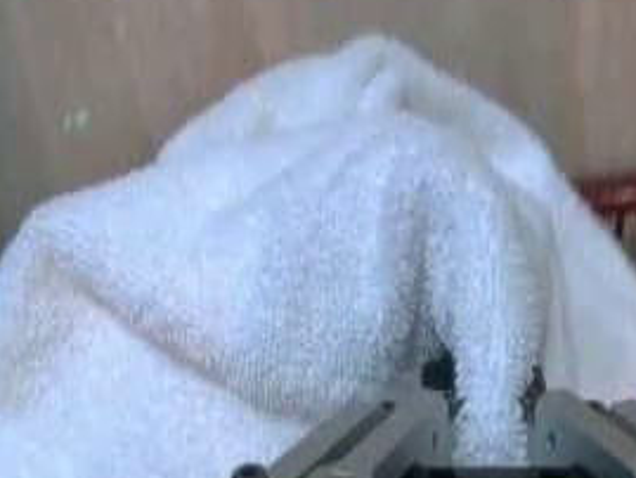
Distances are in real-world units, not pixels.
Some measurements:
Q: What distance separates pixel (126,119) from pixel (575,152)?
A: 23.1 cm.
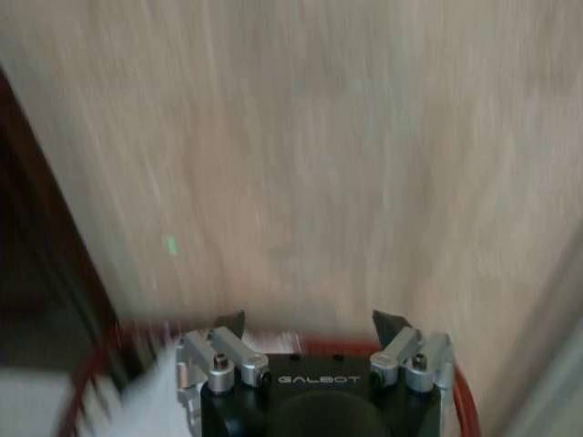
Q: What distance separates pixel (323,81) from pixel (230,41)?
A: 7.8 cm.
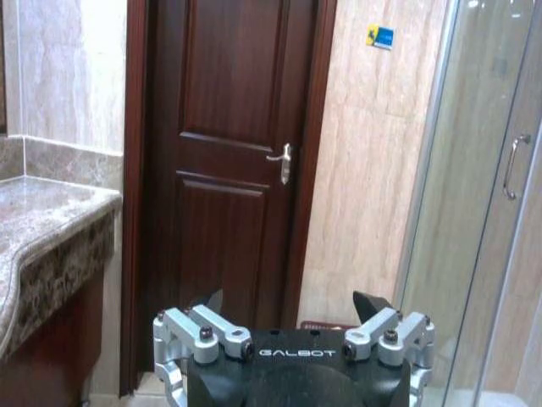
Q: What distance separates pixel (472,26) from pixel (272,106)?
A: 87.4 cm.
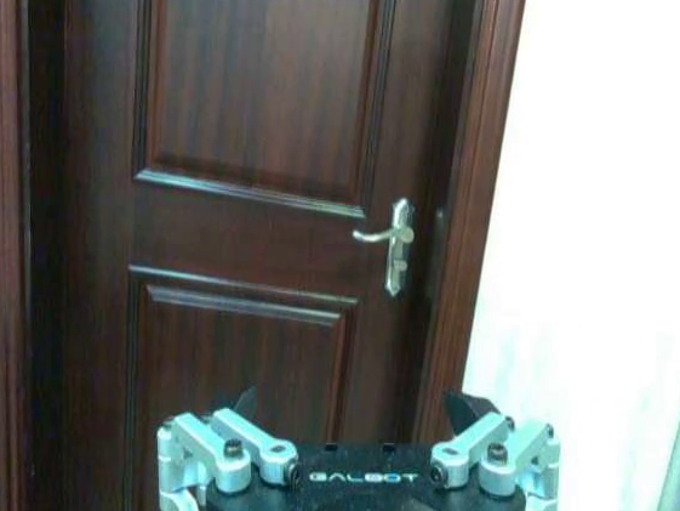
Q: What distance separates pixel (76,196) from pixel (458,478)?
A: 77.5 cm.
